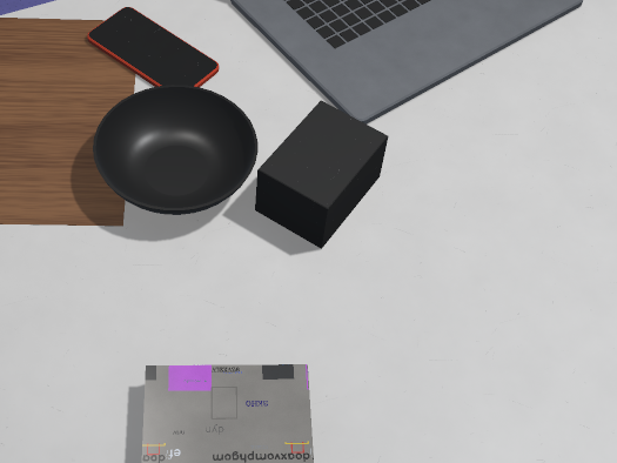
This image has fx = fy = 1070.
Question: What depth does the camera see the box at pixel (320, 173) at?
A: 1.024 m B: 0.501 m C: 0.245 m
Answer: A

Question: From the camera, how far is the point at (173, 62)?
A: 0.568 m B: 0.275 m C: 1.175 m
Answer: C

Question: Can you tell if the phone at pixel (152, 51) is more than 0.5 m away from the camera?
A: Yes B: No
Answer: A

